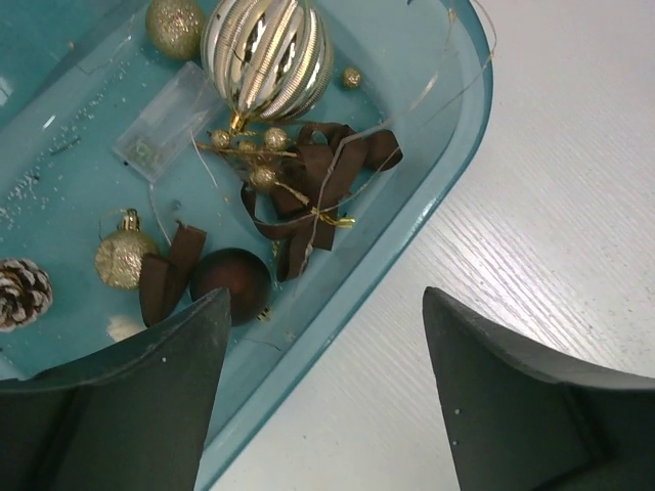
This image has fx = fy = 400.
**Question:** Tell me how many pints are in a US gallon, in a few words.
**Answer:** Eight pints

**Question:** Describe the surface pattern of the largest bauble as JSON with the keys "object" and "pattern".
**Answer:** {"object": "largest bauble", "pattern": "ribbed stripes, alternating shiny and glittery"}

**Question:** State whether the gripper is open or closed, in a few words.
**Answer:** The gripper is open.

**Question:** What distance is the teal tub near column 466, row 123 from the camera at in m? Leave out the unit.
**Answer:** 0.195

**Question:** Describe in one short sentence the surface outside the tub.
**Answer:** It is a pale, whitish surface with a faint wood-grain look.

**Question:** Figure out whether the pine cone near column 20, row 292 or the surface at column 121, row 117 is nearer the camera.
**Answer:** pine cone near column 20, row 292

